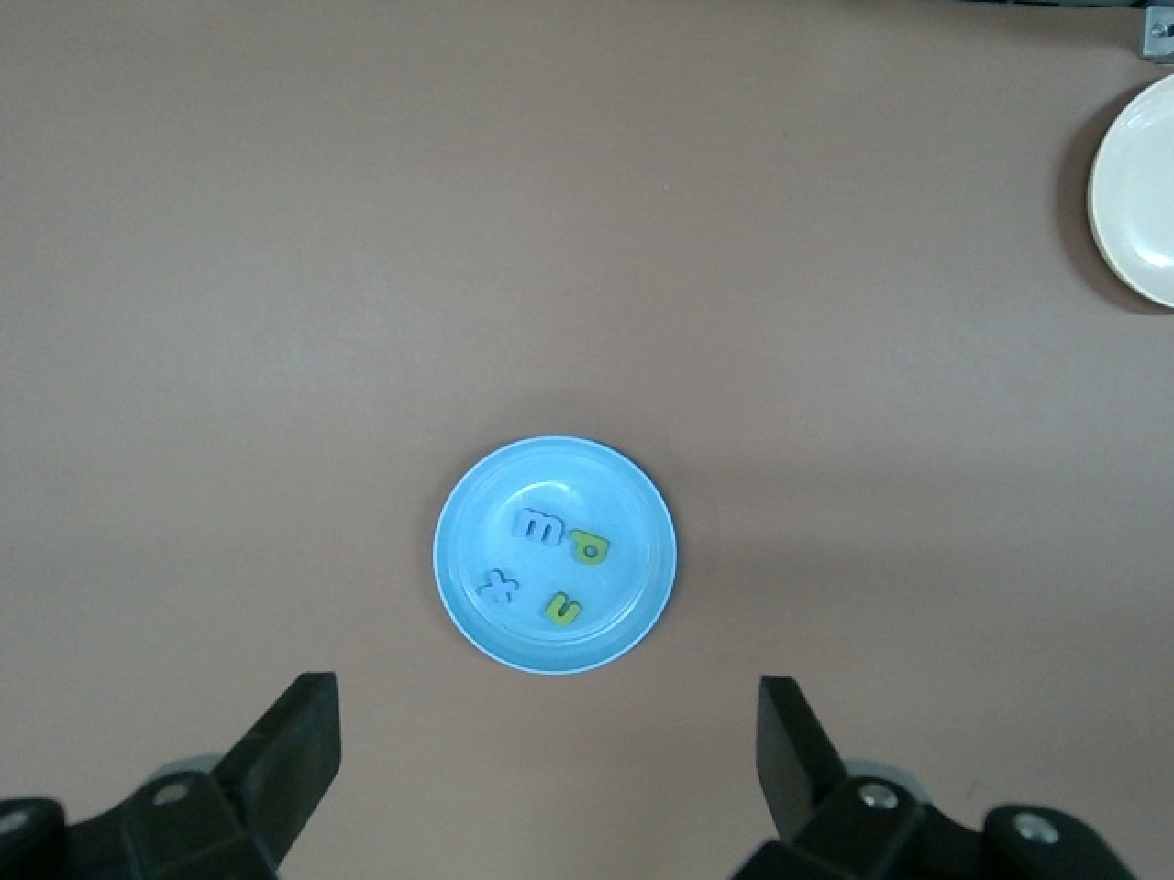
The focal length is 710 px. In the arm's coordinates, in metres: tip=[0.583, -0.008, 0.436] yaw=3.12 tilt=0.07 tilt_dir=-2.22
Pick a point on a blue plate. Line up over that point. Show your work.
Blue plate: at (556, 539)
Going straight down, the gripper lands at: (560, 506)
Gap right in the picture ≈ -0.004 m
Gap up in the picture ≈ -0.028 m
Picture right, in the arm's axes = (cos(yaw), sin(yaw)) = (cos(3.12), sin(3.12)) = (-1.000, 0.022)
Picture up, in the arm's axes = (-sin(yaw), cos(yaw)) = (-0.022, -1.000)
Move = gap right × picture right + gap up × picture up = -0.004 × (-1.000, 0.022) + (-0.028) × (-0.022, -1.000) = (0.005, 0.028) m
Target = tip + move = (0.583, -0.008) + (0.005, 0.028) = (0.588, 0.020) m
Length of the move = √(0.005² + 0.028²) = 0.028 m
Lined up to begin with (within 0.02 m)? 0.028 ≥ 0.02, so no
